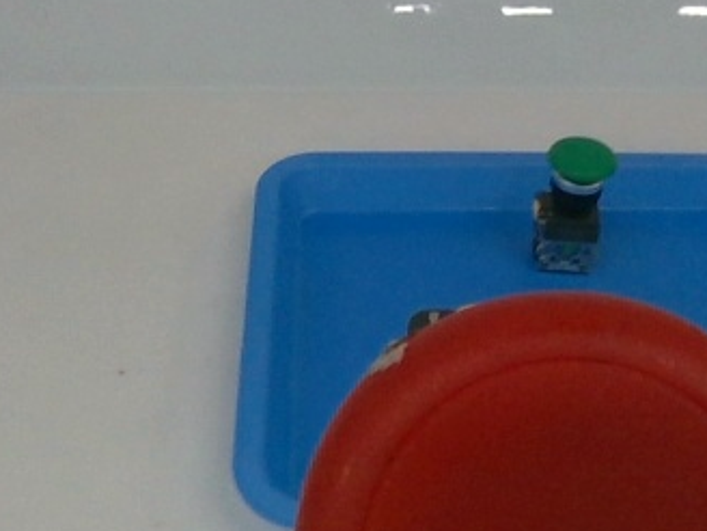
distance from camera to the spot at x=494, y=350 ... 6.4 centimeters
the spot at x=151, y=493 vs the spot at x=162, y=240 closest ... the spot at x=151, y=493
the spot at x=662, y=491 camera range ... 5.5 centimeters
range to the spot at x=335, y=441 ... 6.4 centimeters
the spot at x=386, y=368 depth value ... 6.6 centimeters
